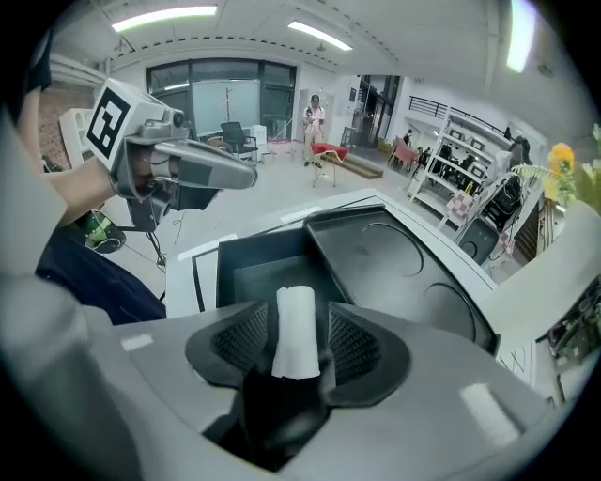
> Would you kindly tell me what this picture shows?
It shows a wide-angle view of a large indoor workspace, with a gripper in the foreground, a second gripper-like device at the left, and a table, shelves and a person beyond.
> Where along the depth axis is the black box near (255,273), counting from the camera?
0.18 metres or so.
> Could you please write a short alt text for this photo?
A gripper holds a white object near a black container on a table in a bright room.
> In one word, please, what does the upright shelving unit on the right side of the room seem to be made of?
Metal
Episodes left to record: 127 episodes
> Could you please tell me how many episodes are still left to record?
127 episodes
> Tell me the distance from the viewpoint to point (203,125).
Estimated at 2.42 metres.
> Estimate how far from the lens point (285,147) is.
Looks like 3.19 metres.
